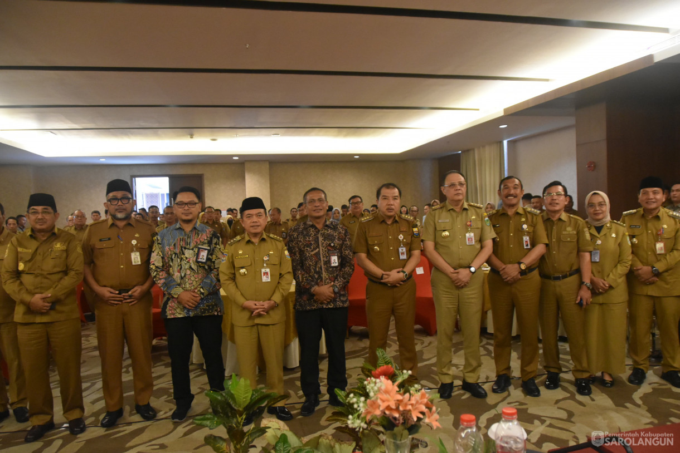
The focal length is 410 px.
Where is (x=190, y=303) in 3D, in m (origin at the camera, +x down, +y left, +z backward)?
(0.58, 1.11, -3.04)

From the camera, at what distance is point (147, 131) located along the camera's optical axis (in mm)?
9828

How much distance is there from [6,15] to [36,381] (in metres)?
3.54

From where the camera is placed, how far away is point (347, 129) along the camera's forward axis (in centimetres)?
1058

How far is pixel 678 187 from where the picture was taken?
4.14 metres

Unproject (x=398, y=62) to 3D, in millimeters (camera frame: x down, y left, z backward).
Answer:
(-2339, -838, -5809)

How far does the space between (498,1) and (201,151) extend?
945cm

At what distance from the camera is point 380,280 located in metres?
3.34

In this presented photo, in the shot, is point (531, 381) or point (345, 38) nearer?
point (531, 381)

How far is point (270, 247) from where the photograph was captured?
3189 millimetres

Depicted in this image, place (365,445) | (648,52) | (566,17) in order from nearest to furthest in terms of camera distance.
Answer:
(365,445)
(566,17)
(648,52)

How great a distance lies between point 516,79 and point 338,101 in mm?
3116

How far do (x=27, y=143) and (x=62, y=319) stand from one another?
32.2 ft

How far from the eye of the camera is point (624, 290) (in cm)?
353

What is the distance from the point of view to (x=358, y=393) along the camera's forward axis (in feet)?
4.06

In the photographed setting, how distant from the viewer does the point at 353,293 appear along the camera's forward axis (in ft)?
17.2

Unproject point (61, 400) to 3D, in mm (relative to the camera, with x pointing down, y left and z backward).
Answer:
(1372, 2193, -3211)

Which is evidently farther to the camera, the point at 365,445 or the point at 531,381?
the point at 531,381

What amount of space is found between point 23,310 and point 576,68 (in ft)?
24.9

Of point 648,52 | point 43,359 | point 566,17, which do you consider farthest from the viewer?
point 648,52

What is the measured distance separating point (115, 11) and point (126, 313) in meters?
3.00

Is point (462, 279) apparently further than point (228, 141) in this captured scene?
No

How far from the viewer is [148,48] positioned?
4938 mm
